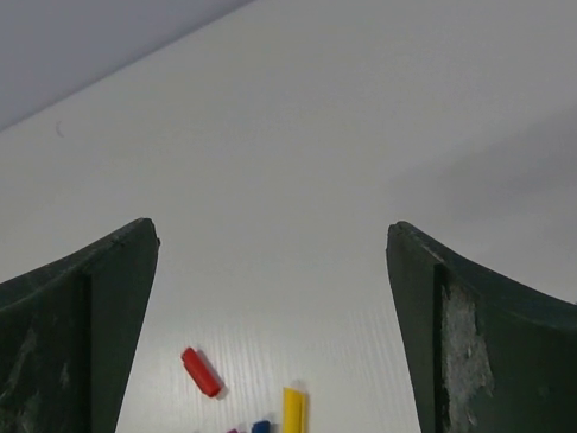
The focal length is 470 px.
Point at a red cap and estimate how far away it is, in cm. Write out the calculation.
Location: (201, 371)
Edges: (184, 351), (217, 396)
Size in pixels = sqrt((217 - 184)**2 + (396 - 351)**2) = 56 px
Physical size ~ 4.2 cm
Distance from the camera = focal length * physical size / size in pixels = 470 * 4.2 / 56 = 35.2 cm
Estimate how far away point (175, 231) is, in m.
0.44
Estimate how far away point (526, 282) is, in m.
0.29
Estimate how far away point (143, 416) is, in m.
0.36
